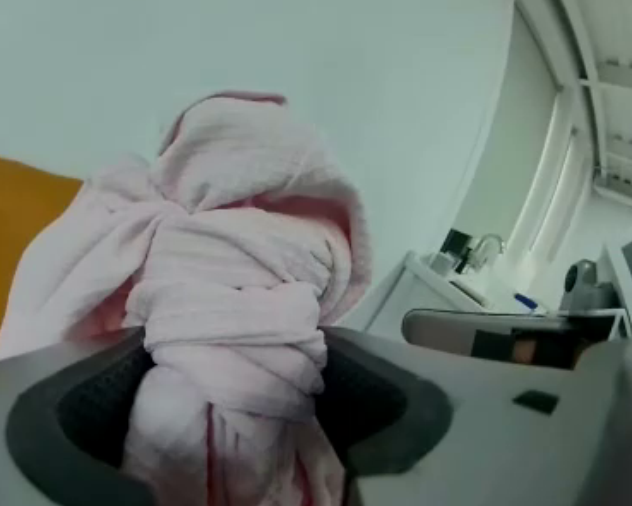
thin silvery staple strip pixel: No thin silvery staple strip in this image.
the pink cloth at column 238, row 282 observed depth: 0.093 metres.
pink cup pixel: No pink cup in view.
